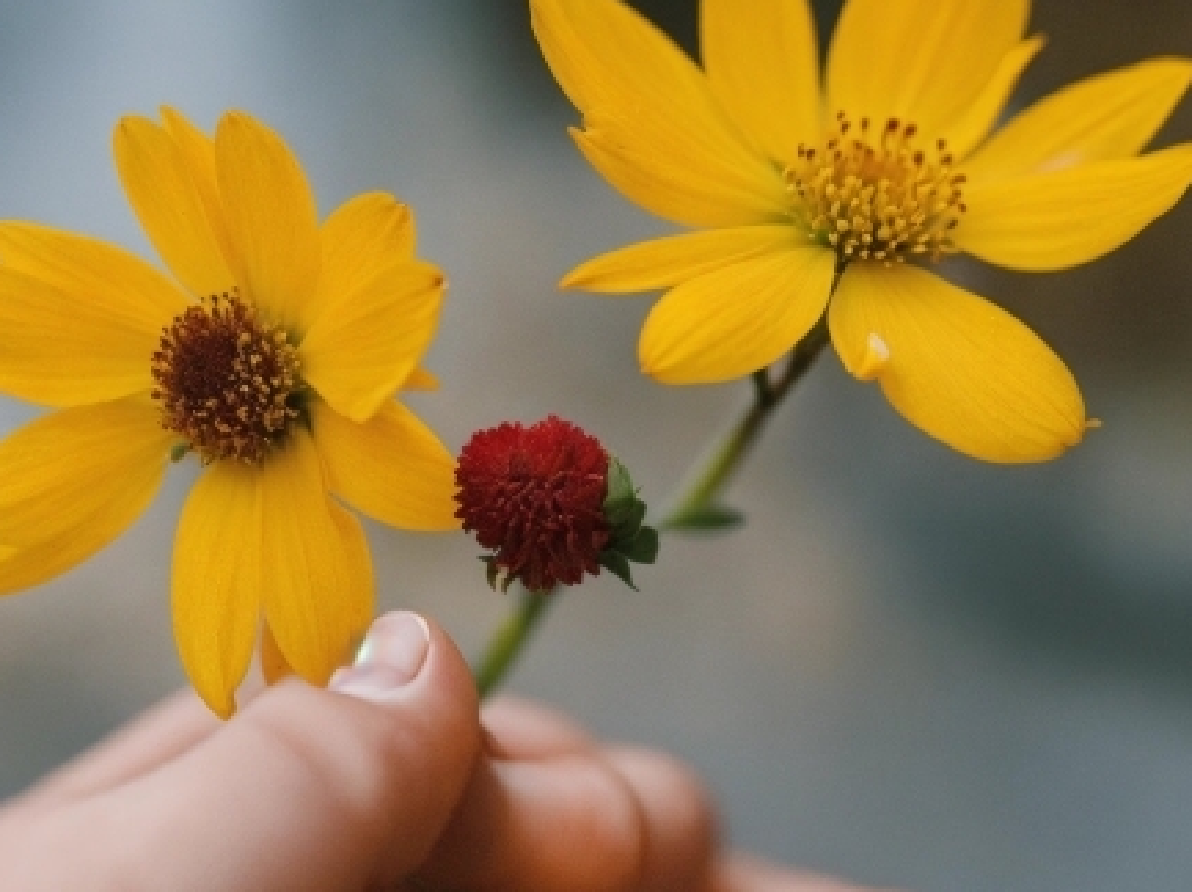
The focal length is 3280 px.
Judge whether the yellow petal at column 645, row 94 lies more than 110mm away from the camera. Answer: yes
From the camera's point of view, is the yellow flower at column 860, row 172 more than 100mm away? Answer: yes
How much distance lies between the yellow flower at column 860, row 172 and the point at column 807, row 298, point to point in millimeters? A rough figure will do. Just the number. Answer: 15
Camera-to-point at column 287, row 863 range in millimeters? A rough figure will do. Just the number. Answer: 286
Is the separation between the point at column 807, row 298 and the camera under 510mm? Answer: yes
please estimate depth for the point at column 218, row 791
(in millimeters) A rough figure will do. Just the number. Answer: 291
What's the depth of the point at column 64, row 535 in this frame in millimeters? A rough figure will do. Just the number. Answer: 266
